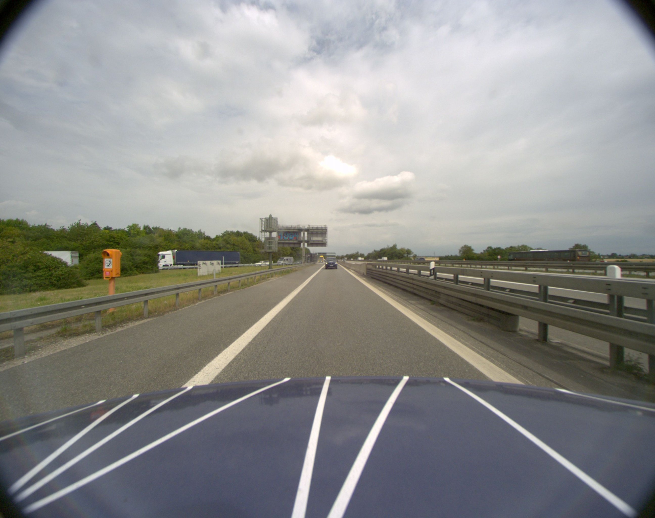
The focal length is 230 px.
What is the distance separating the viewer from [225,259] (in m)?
46.9

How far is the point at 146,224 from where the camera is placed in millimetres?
67310

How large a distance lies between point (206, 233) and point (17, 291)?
229 feet

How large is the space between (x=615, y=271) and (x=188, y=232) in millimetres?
84505

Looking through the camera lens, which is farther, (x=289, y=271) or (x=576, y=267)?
(x=289, y=271)

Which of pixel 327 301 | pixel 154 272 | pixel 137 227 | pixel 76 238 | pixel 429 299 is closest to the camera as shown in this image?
pixel 429 299

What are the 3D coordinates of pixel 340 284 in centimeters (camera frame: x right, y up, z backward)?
(75, -144, -1476)

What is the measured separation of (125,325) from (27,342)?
1655 millimetres

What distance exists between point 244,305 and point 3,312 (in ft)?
28.6

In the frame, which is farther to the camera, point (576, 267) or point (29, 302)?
point (576, 267)

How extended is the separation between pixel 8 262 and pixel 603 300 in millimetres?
26042

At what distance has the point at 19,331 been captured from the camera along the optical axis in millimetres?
3876

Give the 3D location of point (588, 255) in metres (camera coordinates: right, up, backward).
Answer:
(40.79, 0.98, -36.11)

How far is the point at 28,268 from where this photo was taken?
15.0 meters

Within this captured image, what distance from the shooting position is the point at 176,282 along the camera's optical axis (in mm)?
18651

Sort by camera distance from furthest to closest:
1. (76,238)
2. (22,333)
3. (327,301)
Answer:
(76,238) > (327,301) > (22,333)

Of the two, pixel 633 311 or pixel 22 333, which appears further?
pixel 22 333

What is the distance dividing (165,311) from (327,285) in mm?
8412

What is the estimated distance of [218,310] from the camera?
7.69m

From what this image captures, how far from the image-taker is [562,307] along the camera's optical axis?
7108 millimetres

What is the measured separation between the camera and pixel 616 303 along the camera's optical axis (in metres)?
2.73

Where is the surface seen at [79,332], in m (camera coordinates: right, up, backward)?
(-6.32, -1.78, -5.83)

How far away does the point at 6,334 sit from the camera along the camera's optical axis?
3.74 m
